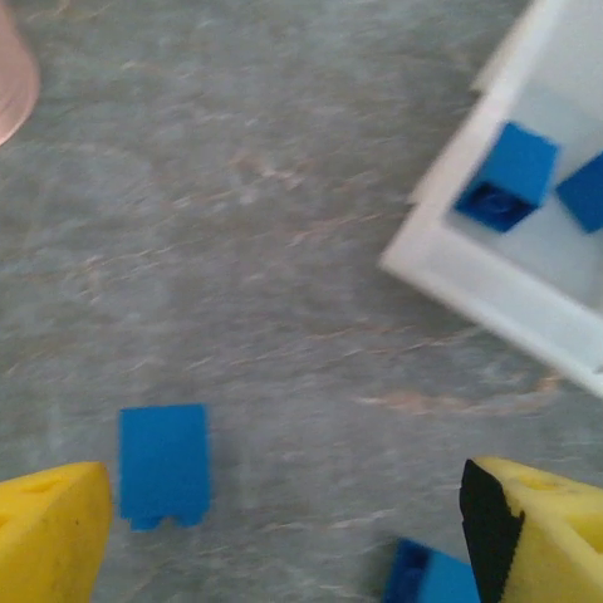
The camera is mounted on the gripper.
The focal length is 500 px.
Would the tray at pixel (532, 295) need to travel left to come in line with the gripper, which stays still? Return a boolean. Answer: true
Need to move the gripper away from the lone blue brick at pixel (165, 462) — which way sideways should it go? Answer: right
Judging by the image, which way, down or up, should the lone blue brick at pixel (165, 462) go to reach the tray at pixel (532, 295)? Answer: up
